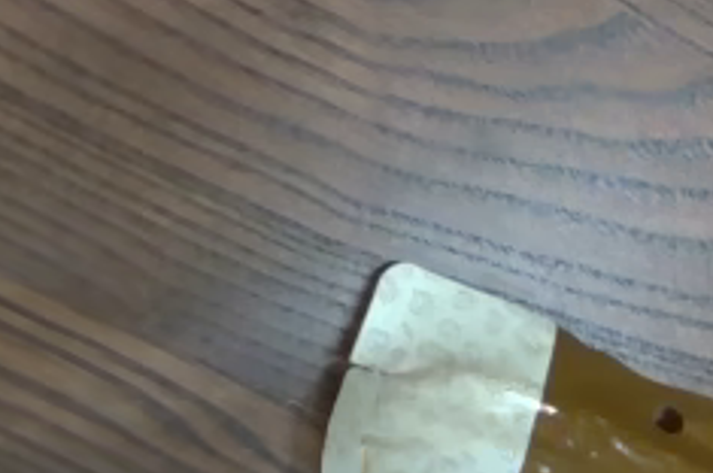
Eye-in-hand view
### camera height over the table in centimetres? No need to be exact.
It's 23 centimetres up.

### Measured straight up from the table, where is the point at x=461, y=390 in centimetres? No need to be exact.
It's 2 centimetres up.

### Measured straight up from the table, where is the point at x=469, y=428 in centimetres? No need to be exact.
Its height is 2 centimetres.

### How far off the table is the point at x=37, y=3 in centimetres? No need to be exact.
It's 0 centimetres up.

